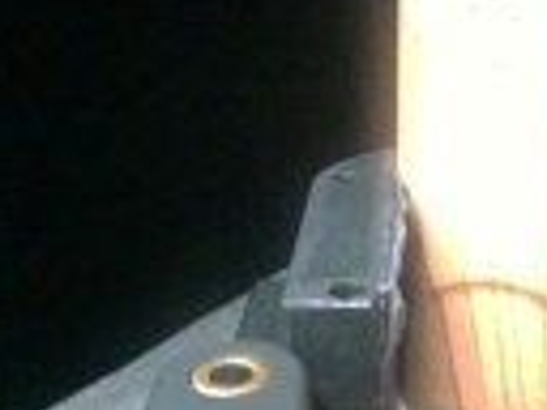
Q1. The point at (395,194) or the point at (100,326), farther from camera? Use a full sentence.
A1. Between the point at (395,194) and the point at (100,326), the more distant from the lens is the point at (100,326).

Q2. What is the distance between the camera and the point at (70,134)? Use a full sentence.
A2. Seen from the camera, the point at (70,134) lies at a depth of 1.39 meters.

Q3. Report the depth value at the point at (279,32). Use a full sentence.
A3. Seen from the camera, the point at (279,32) lies at a depth of 1.59 meters.

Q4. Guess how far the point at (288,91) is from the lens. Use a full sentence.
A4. Relative to the camera, the point at (288,91) sits at a depth of 1.64 meters.

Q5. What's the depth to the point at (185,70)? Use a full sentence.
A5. The point at (185,70) has a depth from the camera of 1.49 meters.

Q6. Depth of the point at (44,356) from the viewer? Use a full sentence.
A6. The camera is separated from the point at (44,356) by 1.46 meters.

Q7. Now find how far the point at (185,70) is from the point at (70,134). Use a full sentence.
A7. Between the point at (70,134) and the point at (185,70), the distance is 0.21 meters.

